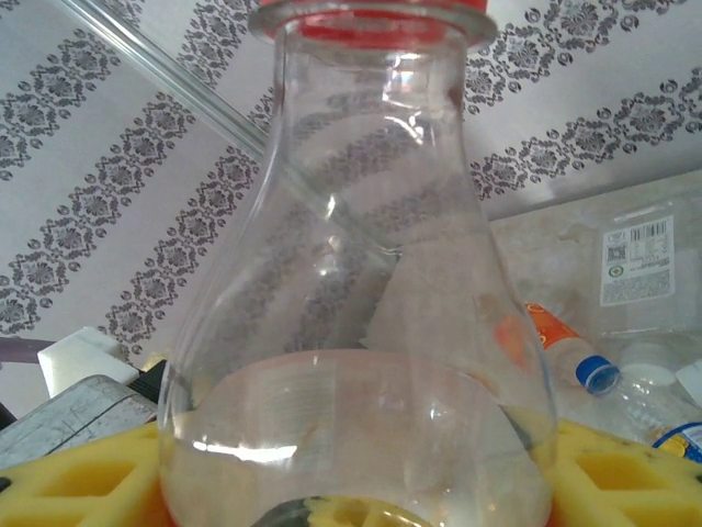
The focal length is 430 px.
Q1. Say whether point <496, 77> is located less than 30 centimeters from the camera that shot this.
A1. no

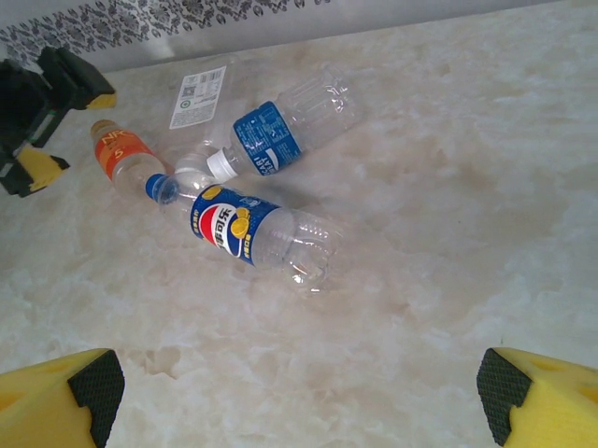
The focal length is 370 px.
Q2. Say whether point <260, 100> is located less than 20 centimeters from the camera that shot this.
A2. no

